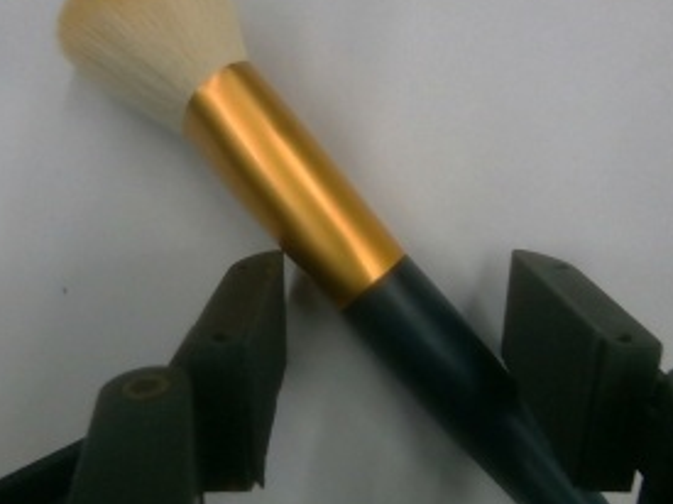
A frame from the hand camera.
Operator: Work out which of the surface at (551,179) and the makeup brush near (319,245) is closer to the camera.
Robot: the makeup brush near (319,245)
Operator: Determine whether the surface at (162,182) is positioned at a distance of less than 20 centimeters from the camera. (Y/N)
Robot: Y
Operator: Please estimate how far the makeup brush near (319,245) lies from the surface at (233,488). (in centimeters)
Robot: about 4.0 centimeters
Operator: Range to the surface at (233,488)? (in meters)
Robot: about 0.071 meters
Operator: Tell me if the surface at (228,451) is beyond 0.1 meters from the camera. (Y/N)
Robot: N
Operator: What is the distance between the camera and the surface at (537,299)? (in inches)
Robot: about 3.3 inches
